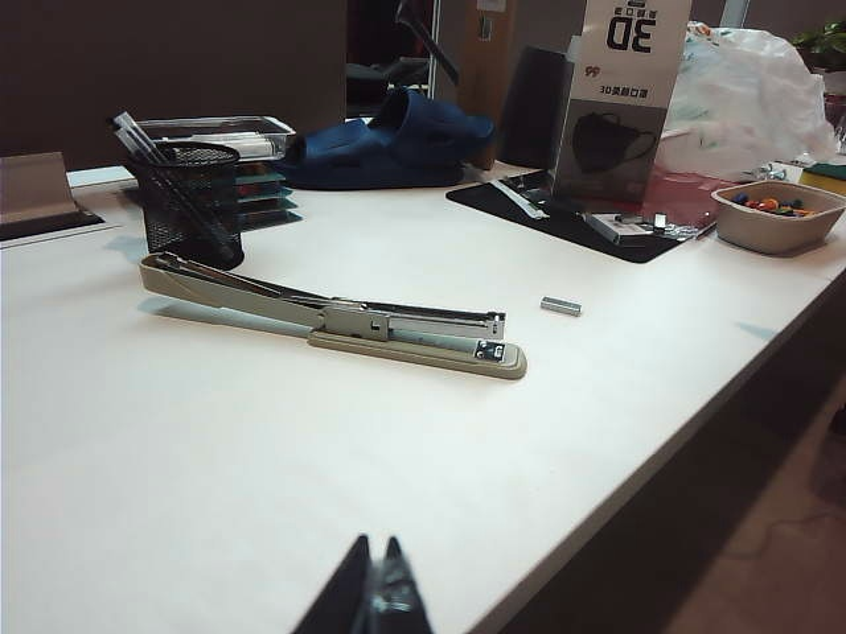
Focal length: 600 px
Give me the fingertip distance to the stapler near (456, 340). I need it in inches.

I'd put it at 13.8 inches.

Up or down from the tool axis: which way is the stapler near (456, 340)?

Go down.

